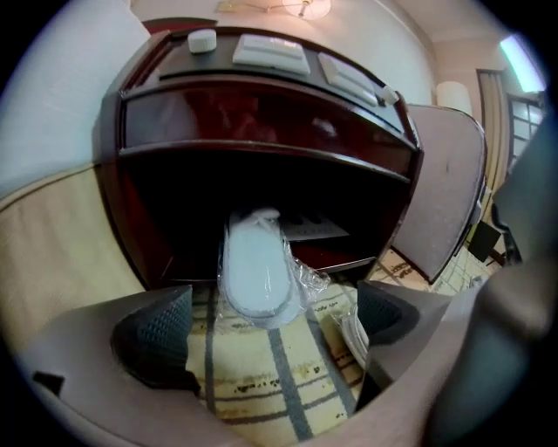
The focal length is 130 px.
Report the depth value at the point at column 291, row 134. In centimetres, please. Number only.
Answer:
12.3
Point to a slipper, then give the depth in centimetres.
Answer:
column 257, row 276, 15.4 centimeters
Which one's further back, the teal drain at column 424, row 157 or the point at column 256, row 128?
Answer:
Not in frame.
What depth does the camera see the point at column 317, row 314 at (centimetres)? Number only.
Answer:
25.3
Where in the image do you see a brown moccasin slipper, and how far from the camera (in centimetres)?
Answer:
No brown moccasin slipper visible.
